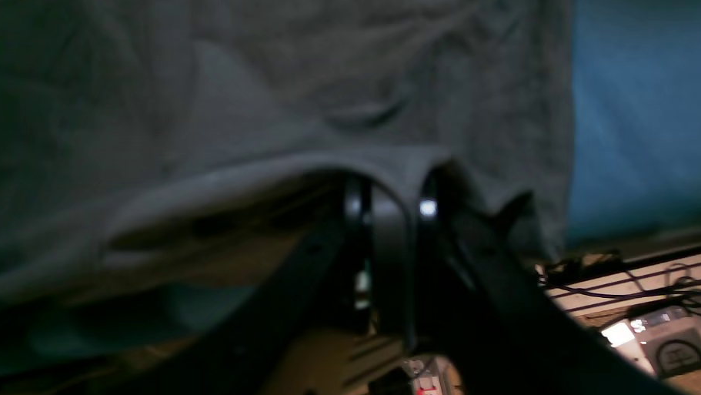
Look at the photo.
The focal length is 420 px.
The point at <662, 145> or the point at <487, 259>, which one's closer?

point at <487, 259>

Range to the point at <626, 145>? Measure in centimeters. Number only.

14.7

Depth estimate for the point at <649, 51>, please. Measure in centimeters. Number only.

14.7

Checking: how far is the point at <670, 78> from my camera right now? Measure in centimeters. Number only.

14.3

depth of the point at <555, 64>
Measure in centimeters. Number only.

14.5

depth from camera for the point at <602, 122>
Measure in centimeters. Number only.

15.1

